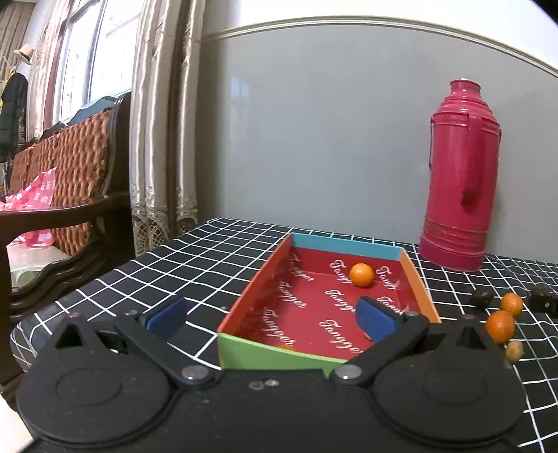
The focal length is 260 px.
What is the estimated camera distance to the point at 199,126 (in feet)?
2.202

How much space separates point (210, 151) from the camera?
678 mm

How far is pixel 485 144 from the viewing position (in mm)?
308

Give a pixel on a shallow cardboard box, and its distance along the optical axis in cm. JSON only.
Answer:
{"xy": [414, 277], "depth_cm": 25.6}

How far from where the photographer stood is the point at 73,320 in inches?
2.84

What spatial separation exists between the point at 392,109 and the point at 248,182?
40.0cm

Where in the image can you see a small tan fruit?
[514,350]

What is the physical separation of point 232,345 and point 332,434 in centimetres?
12.8

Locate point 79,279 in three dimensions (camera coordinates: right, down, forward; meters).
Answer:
(-0.520, 0.118, 0.549)

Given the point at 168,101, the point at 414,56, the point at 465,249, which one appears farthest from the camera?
the point at 168,101

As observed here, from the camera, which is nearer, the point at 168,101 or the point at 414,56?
the point at 414,56

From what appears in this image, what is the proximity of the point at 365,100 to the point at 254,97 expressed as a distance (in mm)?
275

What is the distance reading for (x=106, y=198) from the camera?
0.595m

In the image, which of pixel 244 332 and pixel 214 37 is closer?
pixel 244 332

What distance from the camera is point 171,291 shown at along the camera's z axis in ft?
1.019

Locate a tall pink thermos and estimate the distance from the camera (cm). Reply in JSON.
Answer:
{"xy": [459, 178], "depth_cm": 34.7}

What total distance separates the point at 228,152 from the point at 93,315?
532 mm

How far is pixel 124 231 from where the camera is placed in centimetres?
67.2

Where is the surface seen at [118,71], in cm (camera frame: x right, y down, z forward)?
(-75.0, -79.6, 89.9)

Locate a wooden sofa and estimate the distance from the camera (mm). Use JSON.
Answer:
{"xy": [66, 195], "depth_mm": 694}

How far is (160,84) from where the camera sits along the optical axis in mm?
514
